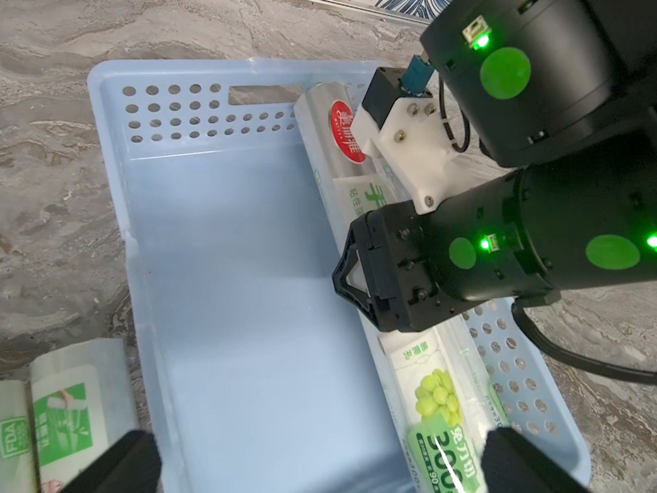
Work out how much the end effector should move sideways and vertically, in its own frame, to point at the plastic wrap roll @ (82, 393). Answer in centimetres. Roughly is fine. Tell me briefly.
Shift 13 cm to the left and 6 cm down.
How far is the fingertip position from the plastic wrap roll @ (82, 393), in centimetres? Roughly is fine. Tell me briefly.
Approximately 16 cm.
